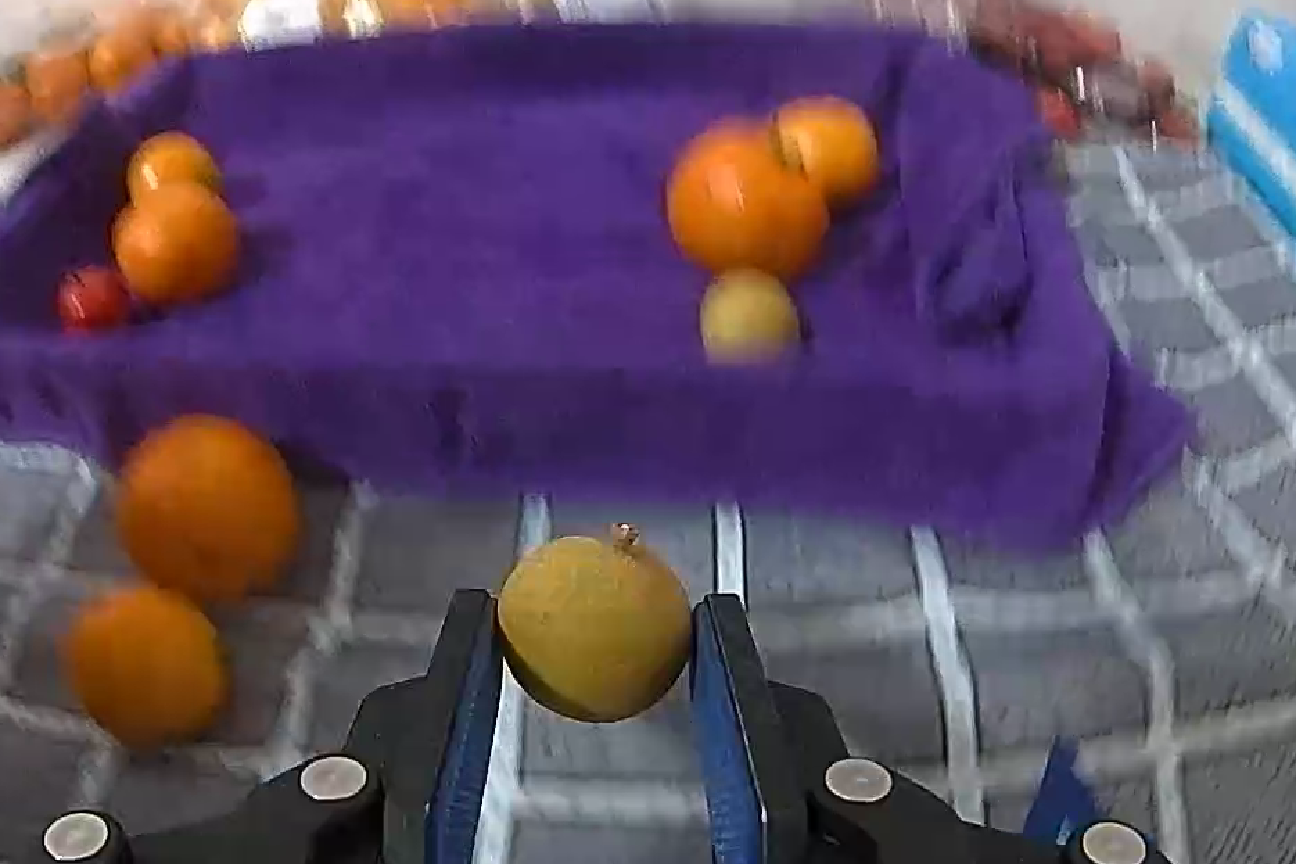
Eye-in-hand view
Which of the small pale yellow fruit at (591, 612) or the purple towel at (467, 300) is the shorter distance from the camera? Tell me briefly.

Should be the small pale yellow fruit.

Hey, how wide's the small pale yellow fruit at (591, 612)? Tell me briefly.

That'd be about 1.0 inches.

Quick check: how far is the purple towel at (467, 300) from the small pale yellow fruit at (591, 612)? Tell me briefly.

Best guess: 5.9 inches.

